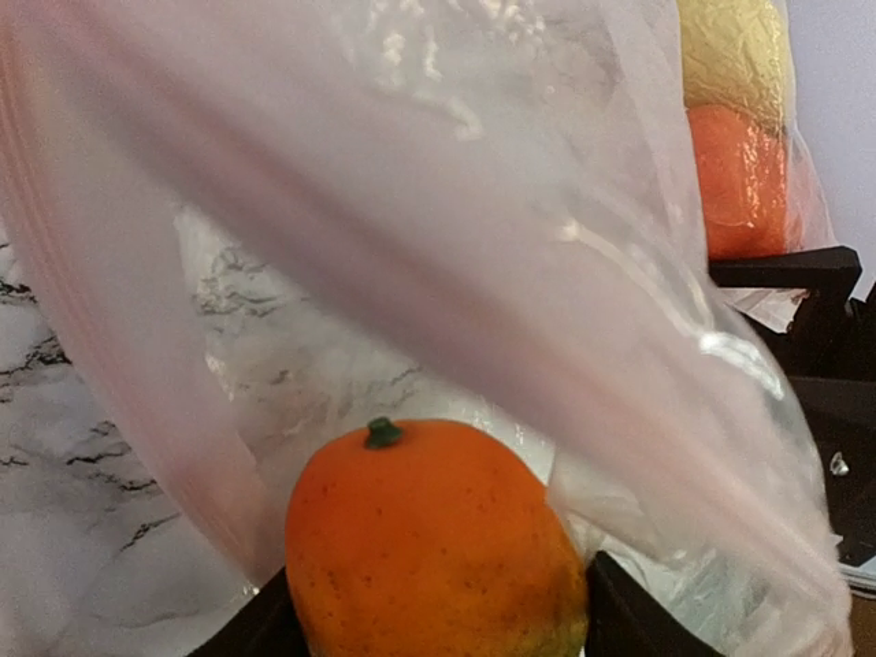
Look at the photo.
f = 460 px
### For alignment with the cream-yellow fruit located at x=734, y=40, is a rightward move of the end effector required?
Yes.

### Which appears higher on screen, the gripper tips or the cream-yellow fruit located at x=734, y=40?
The cream-yellow fruit located at x=734, y=40.

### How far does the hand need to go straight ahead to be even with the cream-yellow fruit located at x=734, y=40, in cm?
13.9 centimetres.

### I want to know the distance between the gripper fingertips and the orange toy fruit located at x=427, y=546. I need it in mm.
33 millimetres.

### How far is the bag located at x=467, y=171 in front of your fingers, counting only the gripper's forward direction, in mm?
78 millimetres.

